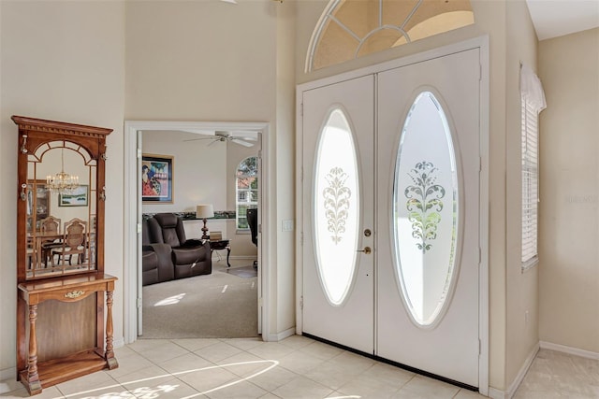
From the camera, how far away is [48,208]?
2980mm

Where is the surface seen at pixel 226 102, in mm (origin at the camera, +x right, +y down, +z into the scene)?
(-716, -949, 3648)

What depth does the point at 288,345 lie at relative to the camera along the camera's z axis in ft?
11.6

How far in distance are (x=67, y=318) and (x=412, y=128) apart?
3213mm

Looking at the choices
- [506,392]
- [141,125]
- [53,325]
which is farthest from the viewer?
[141,125]

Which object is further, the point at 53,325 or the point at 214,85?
the point at 214,85

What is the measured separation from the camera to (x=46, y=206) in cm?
297

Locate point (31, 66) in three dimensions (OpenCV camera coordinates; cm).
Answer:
(-212, -105, 296)

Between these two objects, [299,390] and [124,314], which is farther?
[124,314]

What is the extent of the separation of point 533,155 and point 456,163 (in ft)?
3.74

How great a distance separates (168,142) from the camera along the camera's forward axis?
777cm

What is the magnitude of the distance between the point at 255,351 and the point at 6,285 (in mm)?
2050

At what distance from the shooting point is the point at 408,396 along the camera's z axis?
261 centimetres

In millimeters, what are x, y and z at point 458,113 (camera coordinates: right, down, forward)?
(1146, -622, 2705)

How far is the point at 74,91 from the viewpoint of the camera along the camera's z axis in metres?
3.22

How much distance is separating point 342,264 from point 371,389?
1.08 meters

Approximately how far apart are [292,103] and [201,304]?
2889mm

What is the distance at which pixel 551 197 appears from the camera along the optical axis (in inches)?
138

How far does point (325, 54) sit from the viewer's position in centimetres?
365

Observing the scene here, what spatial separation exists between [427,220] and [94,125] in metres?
2.96

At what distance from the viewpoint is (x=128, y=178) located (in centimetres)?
356

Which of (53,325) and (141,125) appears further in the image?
(141,125)

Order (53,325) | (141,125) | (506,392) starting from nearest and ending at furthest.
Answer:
1. (506,392)
2. (53,325)
3. (141,125)
